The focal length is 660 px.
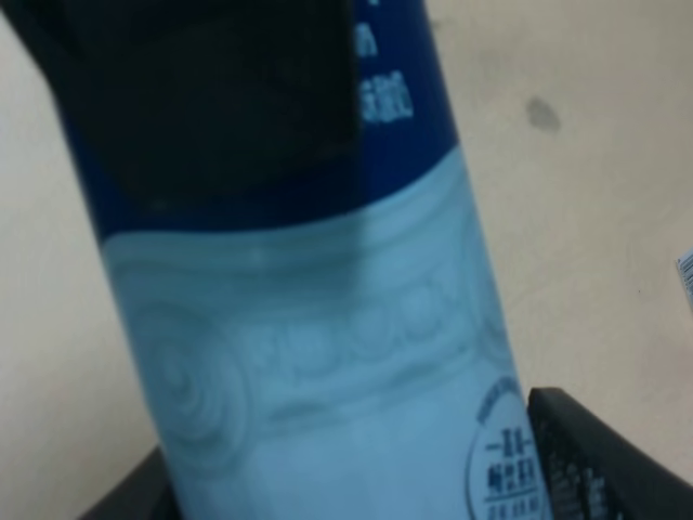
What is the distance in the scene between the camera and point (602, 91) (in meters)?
0.389

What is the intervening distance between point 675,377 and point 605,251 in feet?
0.241

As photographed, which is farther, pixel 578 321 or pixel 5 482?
pixel 578 321

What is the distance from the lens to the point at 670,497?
0.307 feet

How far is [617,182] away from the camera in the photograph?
0.376 meters

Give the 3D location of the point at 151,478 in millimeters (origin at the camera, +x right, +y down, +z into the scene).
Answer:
(-31, 34, 103)

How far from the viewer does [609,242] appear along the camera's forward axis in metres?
0.366

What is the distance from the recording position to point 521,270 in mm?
351

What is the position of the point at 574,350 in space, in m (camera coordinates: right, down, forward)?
(0.116, 0.046, 0.343)

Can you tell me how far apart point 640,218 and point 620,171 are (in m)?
0.029

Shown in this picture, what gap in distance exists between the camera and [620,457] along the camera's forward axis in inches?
4.16

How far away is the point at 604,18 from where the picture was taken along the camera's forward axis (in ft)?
1.312

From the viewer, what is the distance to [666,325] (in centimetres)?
35.3

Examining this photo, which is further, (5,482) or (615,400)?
(615,400)

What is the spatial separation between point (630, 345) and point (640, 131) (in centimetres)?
12.7

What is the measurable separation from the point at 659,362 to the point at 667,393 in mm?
17

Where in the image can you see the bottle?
(315, 356)
